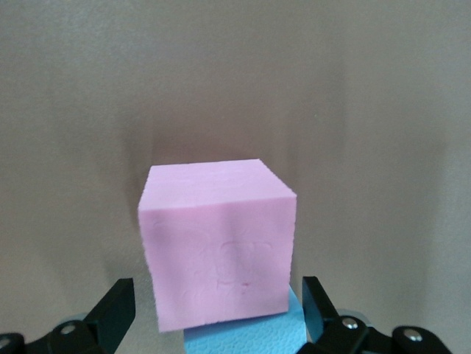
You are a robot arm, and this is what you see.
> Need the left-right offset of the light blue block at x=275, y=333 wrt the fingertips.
1.1 in to the right.
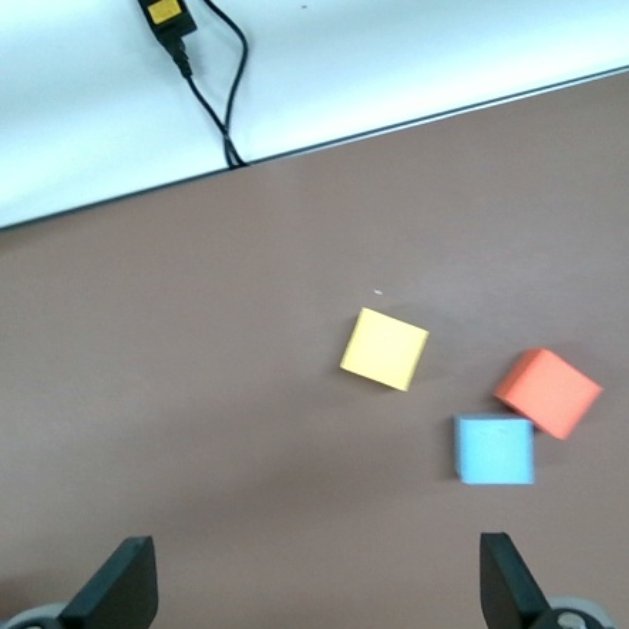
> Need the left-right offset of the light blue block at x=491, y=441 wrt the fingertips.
5.5 in to the right.
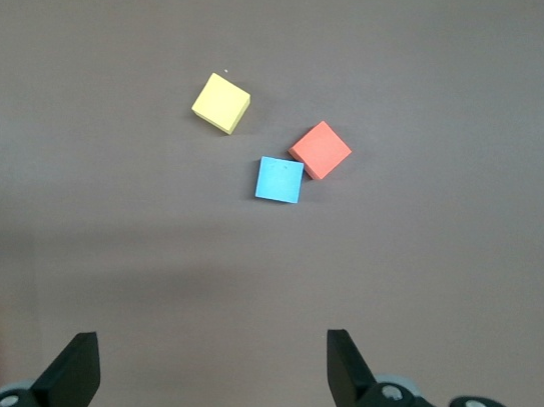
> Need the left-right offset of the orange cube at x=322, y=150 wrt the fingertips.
5.2 in to the right.
